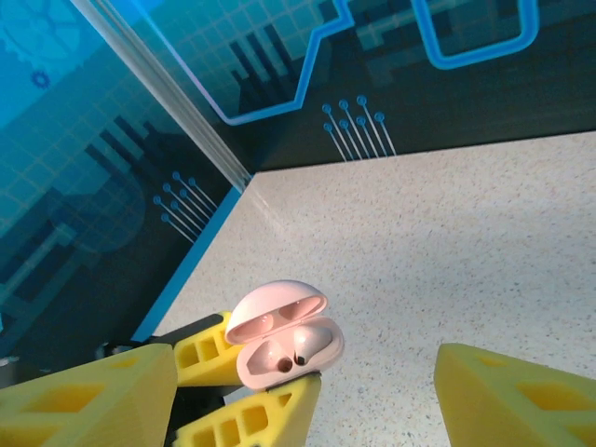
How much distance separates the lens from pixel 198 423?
156mm

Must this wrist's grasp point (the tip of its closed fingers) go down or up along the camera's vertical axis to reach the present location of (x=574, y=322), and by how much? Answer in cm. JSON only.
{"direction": "down", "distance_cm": 6.2}

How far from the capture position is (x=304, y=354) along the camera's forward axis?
154mm

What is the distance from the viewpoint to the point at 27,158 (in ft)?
2.040

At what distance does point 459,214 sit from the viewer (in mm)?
523

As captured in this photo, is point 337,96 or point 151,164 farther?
point 151,164

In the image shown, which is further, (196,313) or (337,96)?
(196,313)

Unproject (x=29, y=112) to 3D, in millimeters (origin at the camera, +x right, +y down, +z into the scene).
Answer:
(-467, -199, 624)

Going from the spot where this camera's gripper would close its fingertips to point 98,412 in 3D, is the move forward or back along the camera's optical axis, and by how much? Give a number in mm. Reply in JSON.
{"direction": "back", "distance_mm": 31}

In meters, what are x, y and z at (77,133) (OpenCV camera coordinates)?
(-0.417, -0.176, 0.680)

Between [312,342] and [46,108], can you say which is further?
[46,108]

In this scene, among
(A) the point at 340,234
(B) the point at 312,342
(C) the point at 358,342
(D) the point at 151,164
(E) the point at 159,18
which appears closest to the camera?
(B) the point at 312,342

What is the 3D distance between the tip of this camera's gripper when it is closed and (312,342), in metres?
0.064

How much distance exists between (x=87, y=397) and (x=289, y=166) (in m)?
0.805

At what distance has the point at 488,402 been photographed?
2.67 inches

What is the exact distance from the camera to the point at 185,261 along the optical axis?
83.9 cm

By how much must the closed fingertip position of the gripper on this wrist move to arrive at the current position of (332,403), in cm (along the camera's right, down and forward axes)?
(3.9, 17.9, 34.5)

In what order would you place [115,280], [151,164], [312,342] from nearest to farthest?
[312,342]
[115,280]
[151,164]

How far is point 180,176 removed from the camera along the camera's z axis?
0.845 m

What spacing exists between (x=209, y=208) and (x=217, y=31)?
40.9cm

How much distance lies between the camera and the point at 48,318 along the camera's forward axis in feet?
2.119

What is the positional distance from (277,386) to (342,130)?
60.4cm

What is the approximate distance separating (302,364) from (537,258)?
38.8 centimetres

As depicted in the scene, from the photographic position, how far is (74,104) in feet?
2.221

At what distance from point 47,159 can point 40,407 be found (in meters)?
0.719

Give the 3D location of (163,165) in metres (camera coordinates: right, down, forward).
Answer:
(-0.304, -0.138, 0.812)

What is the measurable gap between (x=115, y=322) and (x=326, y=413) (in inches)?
19.84
